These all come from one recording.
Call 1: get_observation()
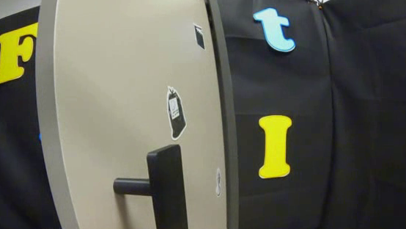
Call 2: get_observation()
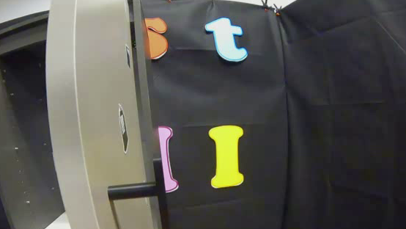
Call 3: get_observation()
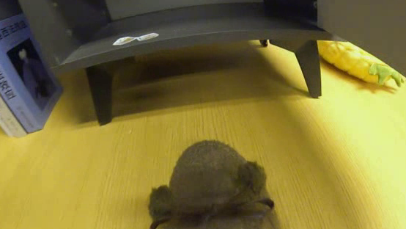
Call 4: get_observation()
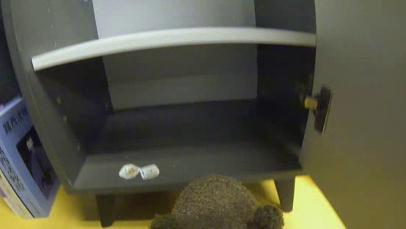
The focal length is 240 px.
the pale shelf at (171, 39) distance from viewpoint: 23.2 cm.
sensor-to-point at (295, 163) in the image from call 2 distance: 112.3 cm.
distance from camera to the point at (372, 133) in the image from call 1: 88.4 cm.
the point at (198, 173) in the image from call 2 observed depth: 103.5 cm.
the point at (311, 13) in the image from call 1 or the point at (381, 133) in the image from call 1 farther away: The point at (311, 13) in the image from call 1.
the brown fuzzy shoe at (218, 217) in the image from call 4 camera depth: 12.8 cm.
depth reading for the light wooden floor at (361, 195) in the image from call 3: 19.0 cm.
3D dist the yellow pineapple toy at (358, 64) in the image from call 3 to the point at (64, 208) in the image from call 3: 51.4 cm.
